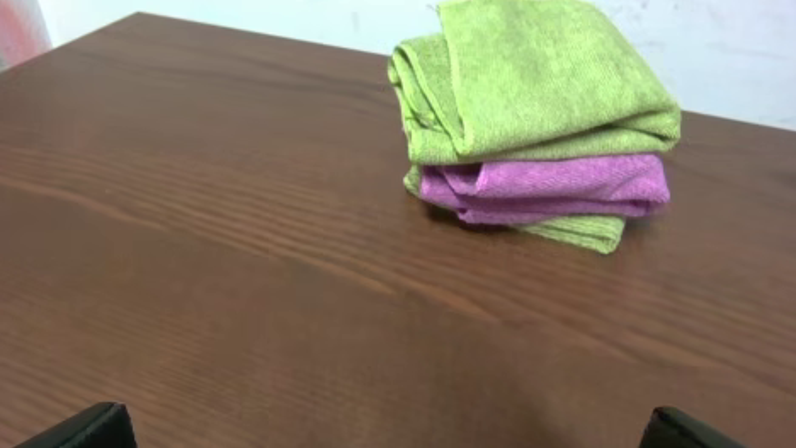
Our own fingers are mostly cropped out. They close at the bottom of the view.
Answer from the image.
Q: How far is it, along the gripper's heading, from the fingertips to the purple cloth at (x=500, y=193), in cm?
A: 22.9
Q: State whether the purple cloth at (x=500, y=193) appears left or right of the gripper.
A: right
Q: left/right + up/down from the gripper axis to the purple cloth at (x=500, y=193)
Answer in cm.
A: 7.0 right, then 4.6 down
